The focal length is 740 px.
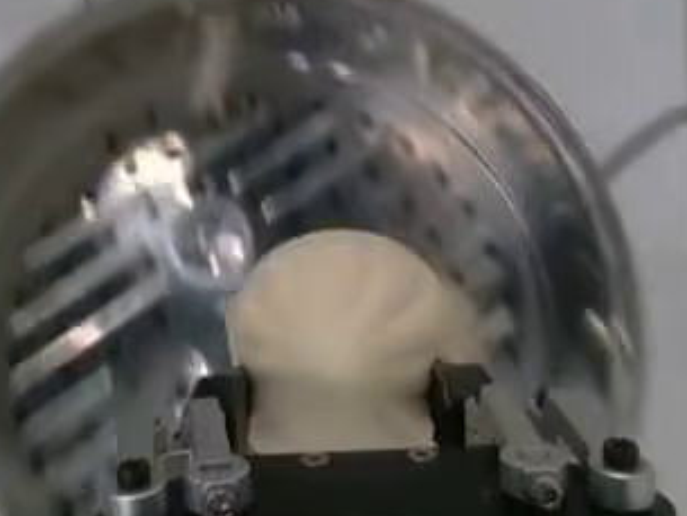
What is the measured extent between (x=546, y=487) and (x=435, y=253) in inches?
8.66

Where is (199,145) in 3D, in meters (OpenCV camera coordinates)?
(-0.074, -0.058, 0.376)

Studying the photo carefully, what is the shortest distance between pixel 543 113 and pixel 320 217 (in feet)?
0.38

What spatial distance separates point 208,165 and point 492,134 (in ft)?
0.46

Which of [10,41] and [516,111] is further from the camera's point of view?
[10,41]

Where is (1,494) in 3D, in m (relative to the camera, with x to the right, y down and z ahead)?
(-0.143, 0.098, 0.307)

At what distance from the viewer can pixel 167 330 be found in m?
0.35

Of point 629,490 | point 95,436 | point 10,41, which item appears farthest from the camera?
point 10,41

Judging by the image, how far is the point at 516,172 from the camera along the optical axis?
354mm

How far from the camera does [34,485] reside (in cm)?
32.1

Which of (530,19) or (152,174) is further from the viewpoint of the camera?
(530,19)

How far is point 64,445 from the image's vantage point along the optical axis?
13.09 inches

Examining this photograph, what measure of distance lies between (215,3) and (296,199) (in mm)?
102

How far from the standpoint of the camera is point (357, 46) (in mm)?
353

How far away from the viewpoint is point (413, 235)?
369 mm

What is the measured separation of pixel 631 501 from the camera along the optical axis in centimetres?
15.3

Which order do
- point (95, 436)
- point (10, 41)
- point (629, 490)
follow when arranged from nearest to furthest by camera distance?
point (629, 490) < point (95, 436) < point (10, 41)

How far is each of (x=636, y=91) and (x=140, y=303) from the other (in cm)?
44.7

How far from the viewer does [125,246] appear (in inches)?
14.24

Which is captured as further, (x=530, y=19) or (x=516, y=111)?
(x=530, y=19)

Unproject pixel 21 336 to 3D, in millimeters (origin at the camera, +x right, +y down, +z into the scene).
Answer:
(-152, 37, 343)

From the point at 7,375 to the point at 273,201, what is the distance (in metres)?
0.15

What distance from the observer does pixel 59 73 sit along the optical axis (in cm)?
32.6
